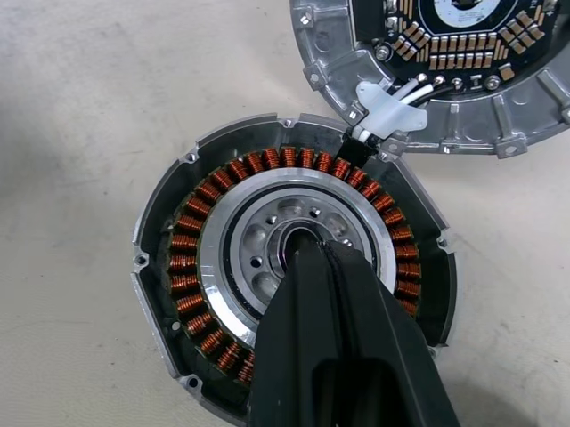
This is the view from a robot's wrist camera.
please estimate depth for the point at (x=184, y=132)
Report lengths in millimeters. Around 140 mm.
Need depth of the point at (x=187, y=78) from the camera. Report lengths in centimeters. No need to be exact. Around 15 cm.
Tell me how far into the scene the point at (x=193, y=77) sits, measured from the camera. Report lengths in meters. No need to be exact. Around 0.15 m.
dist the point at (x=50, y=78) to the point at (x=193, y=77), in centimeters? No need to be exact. Around 6 cm.
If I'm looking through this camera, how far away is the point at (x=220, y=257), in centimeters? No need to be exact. Around 10 cm.
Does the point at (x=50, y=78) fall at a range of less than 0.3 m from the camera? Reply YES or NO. YES.
